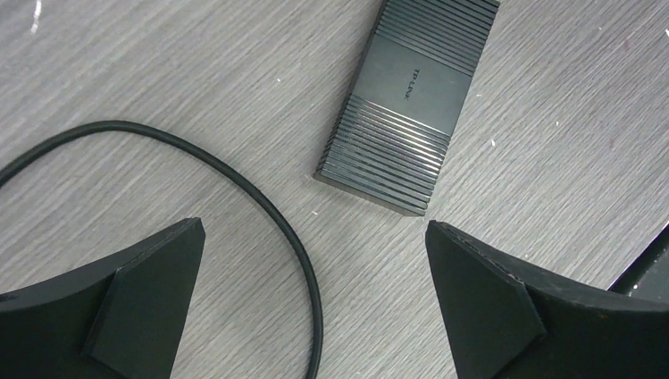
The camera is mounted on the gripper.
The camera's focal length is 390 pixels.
Estimate depth: pixel <338, 53>. Give it in cm. Leave out the unit.
Answer:
24.5
Estimate depth: pixel <139, 35>. Give it in cm. Leave out the unit.
Answer:
22.6
Estimate depth: pixel <493, 6>. Give it in cm. Leave out the unit.
Answer:
23.3
Estimate depth: pixel <226, 214>. Give it in cm. Leave out the unit.
Answer:
23.1
Estimate depth: pixel <59, 67>. Give it in cm. Leave out the unit.
Answer:
21.8
Estimate depth: pixel <435, 346>. Give it in cm. Leave out the unit.
Answer:
24.9
